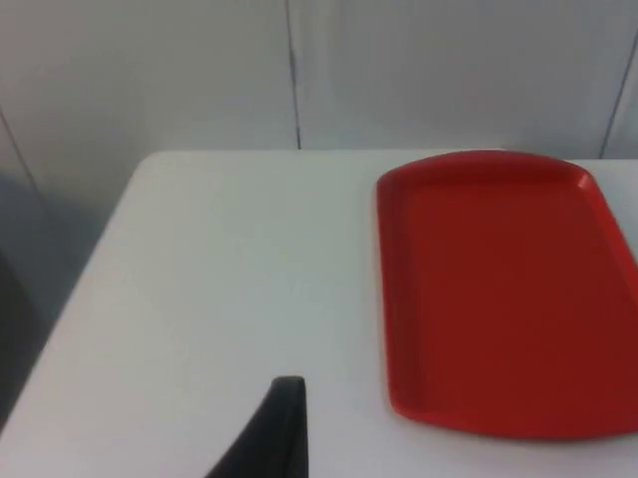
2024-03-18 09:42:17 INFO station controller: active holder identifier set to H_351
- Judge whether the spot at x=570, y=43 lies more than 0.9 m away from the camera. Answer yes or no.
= no
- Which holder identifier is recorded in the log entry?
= H_351
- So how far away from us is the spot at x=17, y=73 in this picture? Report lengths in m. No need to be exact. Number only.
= 0.76
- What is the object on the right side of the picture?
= A red tray.
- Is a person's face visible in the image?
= No, it is not.
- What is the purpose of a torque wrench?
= A torque wrench is used to tighten a fastener to a specified torque.
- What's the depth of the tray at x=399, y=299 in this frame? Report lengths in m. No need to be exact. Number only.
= 0.61
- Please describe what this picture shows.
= The picture shows a shallow red tray resting on a plain white surface in front of pale grey panels, with a dark gripper part protruding from the bottom edge.
